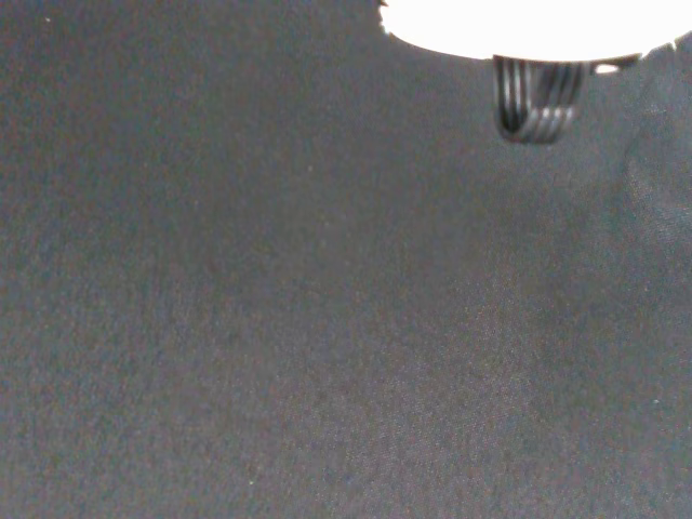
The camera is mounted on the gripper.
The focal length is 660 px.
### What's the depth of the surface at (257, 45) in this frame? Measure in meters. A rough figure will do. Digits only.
0.22

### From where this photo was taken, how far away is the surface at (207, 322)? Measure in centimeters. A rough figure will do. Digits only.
22

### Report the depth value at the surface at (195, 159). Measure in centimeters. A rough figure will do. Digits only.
22

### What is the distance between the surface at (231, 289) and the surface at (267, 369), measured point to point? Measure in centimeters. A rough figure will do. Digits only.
3

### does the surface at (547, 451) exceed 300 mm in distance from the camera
no

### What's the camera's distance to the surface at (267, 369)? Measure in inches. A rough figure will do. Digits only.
9

